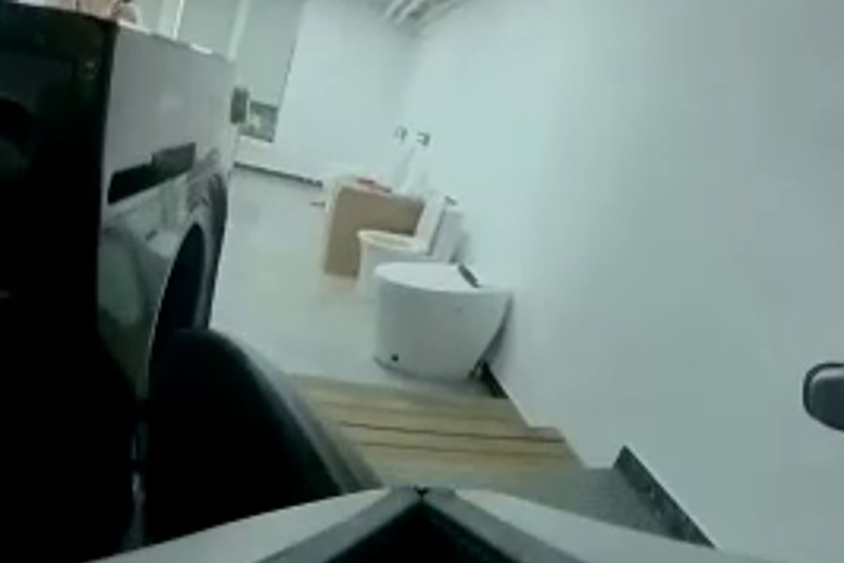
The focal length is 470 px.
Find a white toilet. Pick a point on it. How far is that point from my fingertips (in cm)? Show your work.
Where the fingertips would meet: at (443, 483), depth ≈ 11.0 cm
White toilet: at (428, 311), depth ≈ 209.3 cm
Ahead = object depth − fingertip depth = 209.3 − 11.0 = 198.3 cm
Right of the fingertips ≈ 6.8 cm
Down from the fingertips ≈ 15.1 cm
Straight-line distance = √(ahead² + right² + down²) = √(198.3² + 6.8² + 15.1²) = 199.0 cm
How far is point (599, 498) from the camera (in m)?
1.248
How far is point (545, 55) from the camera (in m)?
2.419
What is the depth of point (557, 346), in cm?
185.1
